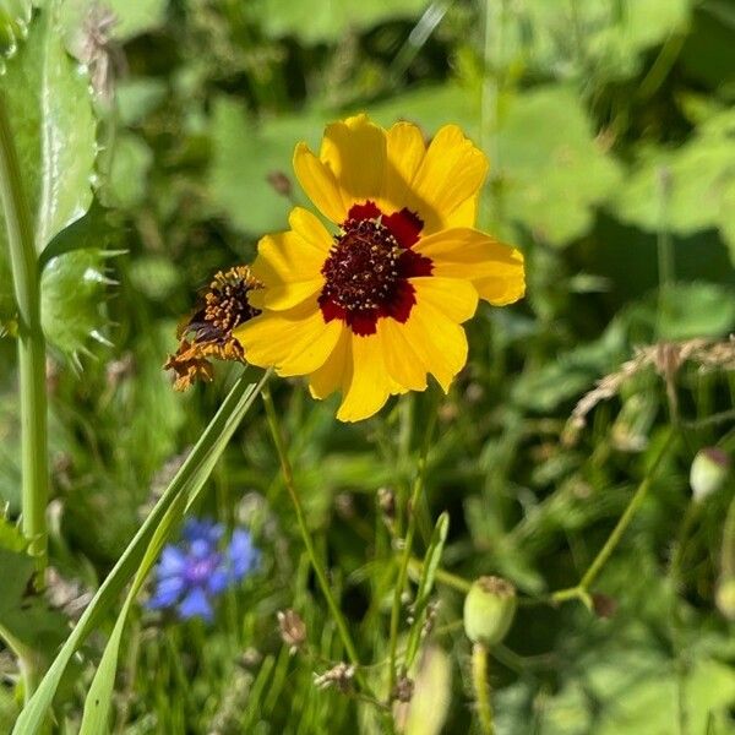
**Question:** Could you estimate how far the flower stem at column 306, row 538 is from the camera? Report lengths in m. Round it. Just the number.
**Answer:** 0.29

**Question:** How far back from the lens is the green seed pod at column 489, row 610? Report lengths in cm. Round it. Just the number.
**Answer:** 30

